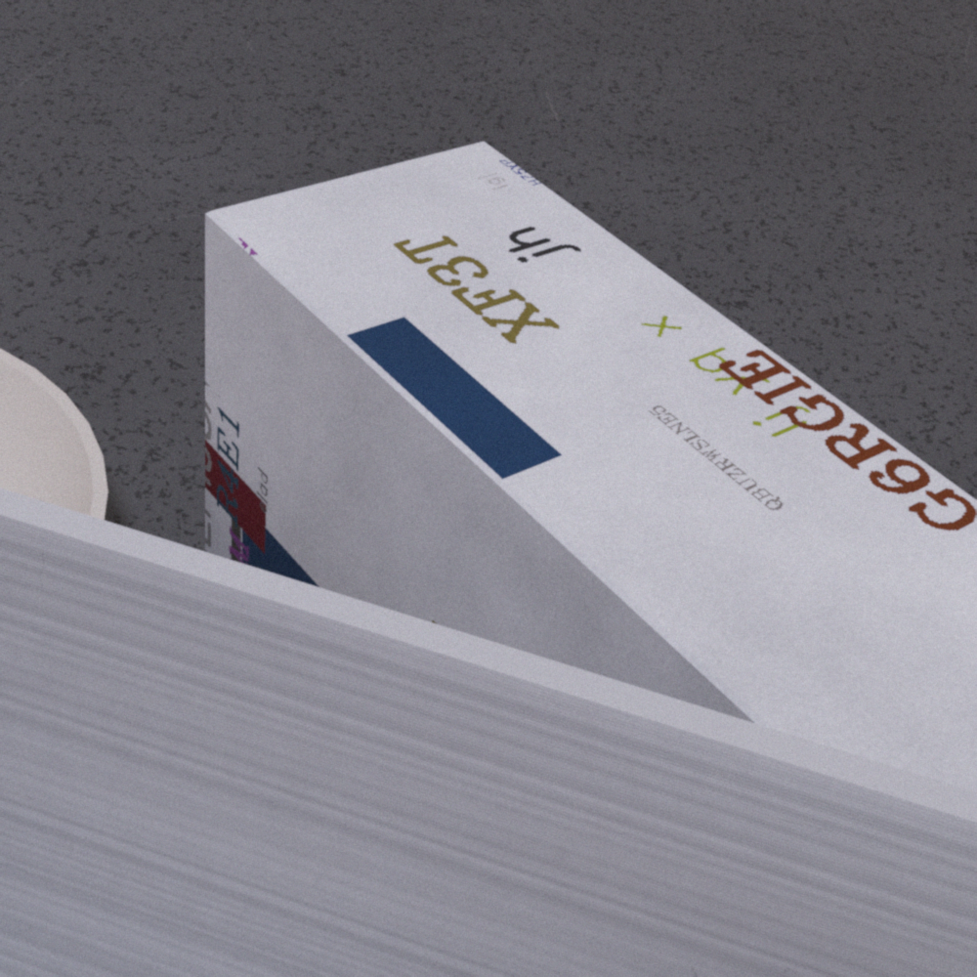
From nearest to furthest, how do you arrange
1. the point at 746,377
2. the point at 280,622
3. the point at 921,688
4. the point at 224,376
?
the point at 280,622 < the point at 921,688 < the point at 746,377 < the point at 224,376

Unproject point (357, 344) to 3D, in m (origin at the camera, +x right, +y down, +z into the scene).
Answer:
(-0.022, -0.025, 0.268)

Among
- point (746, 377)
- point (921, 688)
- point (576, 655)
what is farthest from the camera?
point (746, 377)

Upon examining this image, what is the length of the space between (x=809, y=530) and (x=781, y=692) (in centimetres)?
3.6

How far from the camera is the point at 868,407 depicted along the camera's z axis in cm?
45.2

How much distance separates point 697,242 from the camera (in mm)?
513

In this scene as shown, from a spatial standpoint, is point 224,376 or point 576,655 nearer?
point 576,655

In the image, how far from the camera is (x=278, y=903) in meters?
0.23

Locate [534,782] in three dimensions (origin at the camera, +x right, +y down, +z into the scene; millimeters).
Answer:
(6, 37, 199)

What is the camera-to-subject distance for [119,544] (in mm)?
198

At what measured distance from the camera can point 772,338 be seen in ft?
1.55

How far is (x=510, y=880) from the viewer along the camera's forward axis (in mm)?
212

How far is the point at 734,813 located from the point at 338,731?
2.05 inches

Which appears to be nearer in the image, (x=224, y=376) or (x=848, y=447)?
(x=848, y=447)

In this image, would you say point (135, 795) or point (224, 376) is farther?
point (224, 376)

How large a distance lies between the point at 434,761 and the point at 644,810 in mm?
28

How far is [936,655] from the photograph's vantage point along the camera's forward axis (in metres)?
0.23

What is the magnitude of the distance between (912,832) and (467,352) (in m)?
0.12

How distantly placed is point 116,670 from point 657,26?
497 millimetres

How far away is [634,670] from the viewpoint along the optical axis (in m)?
0.23

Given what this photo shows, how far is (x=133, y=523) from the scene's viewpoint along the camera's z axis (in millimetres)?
378

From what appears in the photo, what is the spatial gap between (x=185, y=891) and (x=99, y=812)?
0.02 metres

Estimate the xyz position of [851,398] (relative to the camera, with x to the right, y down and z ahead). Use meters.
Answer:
(0.105, -0.026, 0.454)
